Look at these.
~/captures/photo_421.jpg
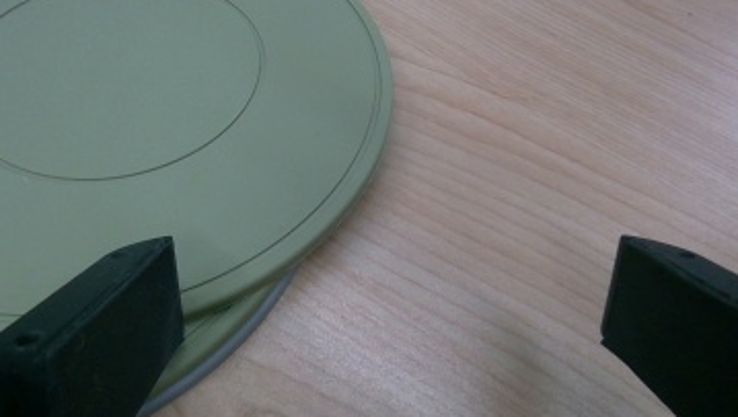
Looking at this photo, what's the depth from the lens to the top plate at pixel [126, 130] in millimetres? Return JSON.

{"value_mm": 104}

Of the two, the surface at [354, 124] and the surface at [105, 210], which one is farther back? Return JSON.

{"value": "surface at [354, 124]"}

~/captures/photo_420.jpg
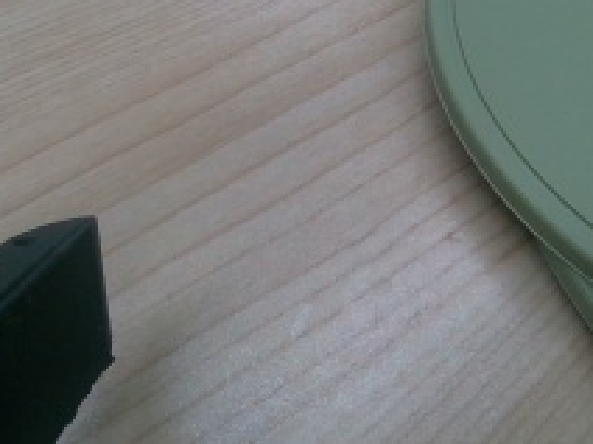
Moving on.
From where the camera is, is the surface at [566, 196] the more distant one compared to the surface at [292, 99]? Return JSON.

{"value": false}

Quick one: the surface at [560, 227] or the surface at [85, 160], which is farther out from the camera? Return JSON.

{"value": "surface at [85, 160]"}

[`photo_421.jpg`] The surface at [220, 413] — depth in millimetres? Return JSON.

{"value_mm": 100}

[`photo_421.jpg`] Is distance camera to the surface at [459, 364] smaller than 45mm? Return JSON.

{"value": false}

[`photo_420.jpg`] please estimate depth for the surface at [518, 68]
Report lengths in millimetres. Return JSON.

{"value_mm": 110}

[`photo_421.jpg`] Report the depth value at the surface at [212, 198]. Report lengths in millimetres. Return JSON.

{"value_mm": 98}

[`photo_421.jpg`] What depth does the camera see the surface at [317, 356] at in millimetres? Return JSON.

{"value_mm": 109}

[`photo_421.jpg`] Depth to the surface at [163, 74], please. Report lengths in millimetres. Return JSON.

{"value_mm": 117}

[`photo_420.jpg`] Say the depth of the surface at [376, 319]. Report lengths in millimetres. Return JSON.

{"value_mm": 113}

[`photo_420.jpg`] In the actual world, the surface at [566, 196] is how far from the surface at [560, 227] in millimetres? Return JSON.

{"value_mm": 5}

